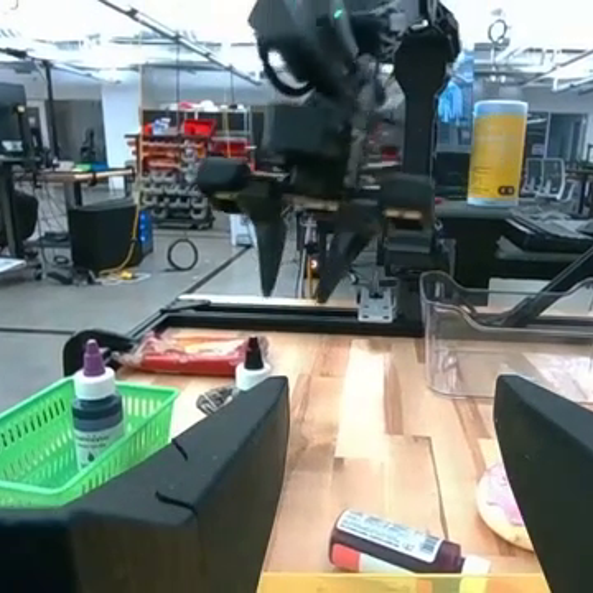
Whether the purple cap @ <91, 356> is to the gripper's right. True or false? false
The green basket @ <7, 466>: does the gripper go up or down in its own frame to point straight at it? down
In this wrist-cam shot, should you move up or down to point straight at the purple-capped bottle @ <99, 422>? down
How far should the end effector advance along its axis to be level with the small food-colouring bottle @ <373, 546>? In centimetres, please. 15.4 centimeters
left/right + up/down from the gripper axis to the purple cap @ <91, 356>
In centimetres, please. left: 19.6 centimeters, then down: 11.3 centimeters
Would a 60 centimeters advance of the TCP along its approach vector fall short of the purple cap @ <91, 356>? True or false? false
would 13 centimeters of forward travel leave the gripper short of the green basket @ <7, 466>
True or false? true
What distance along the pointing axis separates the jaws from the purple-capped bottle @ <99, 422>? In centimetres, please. 23.4 centimeters
